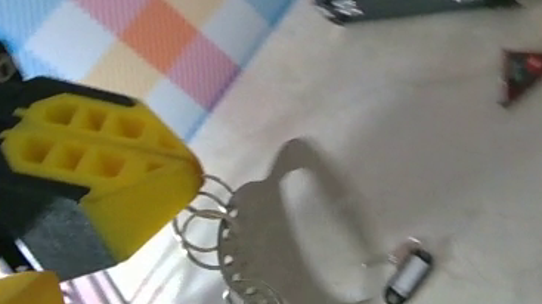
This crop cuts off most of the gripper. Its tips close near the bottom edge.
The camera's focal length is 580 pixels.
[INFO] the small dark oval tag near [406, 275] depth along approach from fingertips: 10.2 in
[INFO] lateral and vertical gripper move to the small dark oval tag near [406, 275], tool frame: Right: 2.5 in; down: 9.8 in
